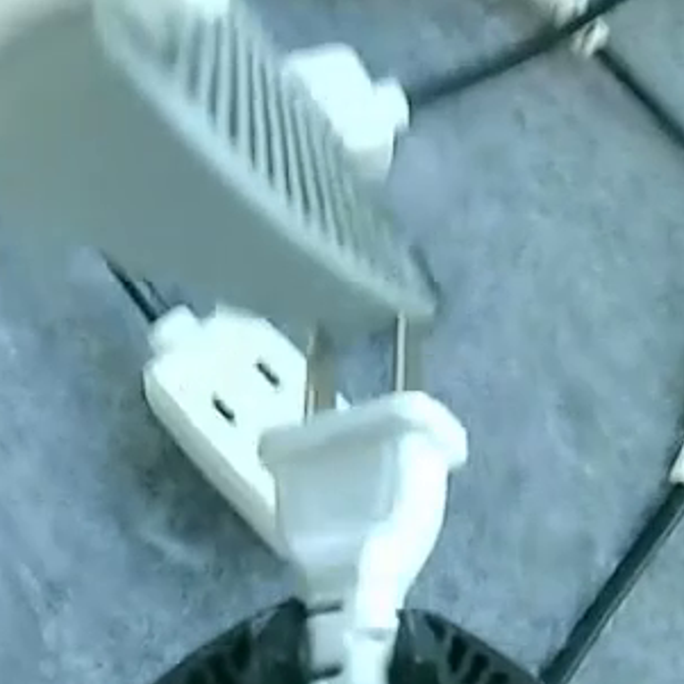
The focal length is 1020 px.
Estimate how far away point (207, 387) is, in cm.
21.0
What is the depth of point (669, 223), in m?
0.255
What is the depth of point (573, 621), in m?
0.224
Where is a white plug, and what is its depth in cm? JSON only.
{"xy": [364, 110], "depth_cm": 23.8}
